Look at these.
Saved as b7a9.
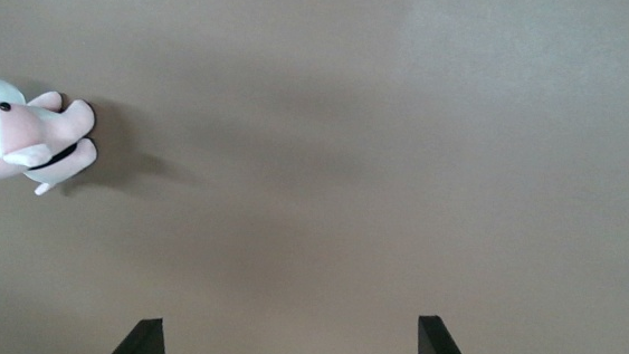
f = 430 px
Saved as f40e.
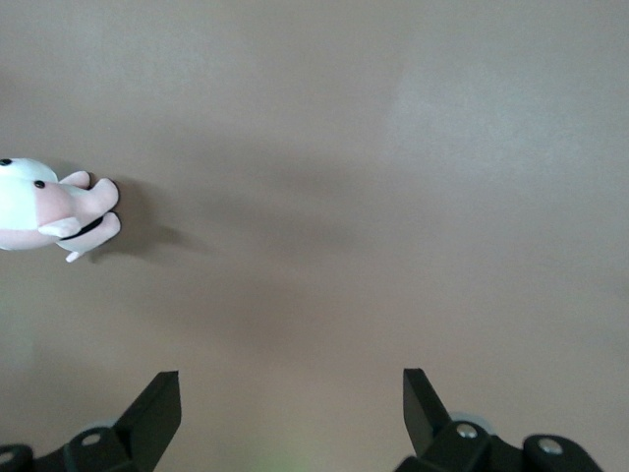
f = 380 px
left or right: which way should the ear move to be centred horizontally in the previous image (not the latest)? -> right
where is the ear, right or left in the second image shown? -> left
